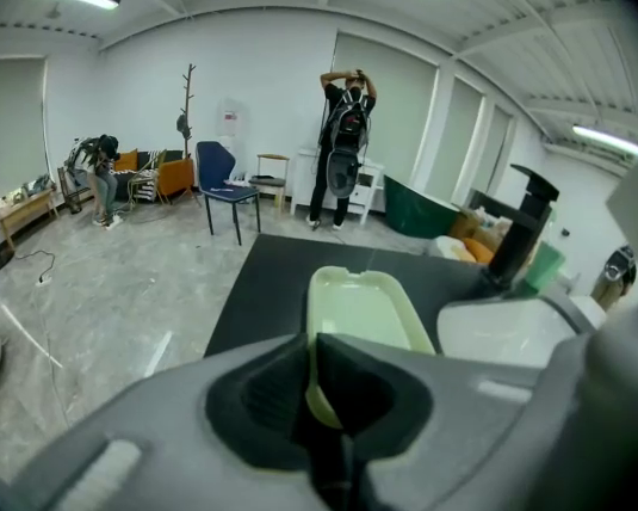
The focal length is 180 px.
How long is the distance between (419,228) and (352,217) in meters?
0.930

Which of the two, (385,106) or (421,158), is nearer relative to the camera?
(385,106)

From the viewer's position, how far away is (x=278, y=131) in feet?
6.646

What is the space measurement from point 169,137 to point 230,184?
1.770 meters

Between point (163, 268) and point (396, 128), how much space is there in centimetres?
315.5

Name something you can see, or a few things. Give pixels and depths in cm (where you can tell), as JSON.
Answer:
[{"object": "person", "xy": [355, 84], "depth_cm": 119.8}, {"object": "soap dish", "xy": [366, 313]}, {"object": "blue chair", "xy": [218, 179], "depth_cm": 137.9}]

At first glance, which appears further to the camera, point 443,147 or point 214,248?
point 443,147

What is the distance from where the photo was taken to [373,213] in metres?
2.783

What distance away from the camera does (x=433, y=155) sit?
88.43 inches

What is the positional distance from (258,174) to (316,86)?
138.9 cm

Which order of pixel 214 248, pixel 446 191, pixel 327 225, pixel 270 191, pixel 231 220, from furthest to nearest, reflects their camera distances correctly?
pixel 446 191
pixel 270 191
pixel 327 225
pixel 231 220
pixel 214 248

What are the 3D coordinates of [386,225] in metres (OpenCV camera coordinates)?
(0.978, -0.429, 2.495)

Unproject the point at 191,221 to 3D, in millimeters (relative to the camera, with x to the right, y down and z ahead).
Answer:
(-1355, -353, 1632)

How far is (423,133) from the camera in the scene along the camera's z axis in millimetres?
2169

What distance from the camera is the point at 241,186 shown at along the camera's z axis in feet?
4.799

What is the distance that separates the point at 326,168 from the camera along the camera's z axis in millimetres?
1688

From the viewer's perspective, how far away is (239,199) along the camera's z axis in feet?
4.155

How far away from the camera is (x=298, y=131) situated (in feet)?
6.734
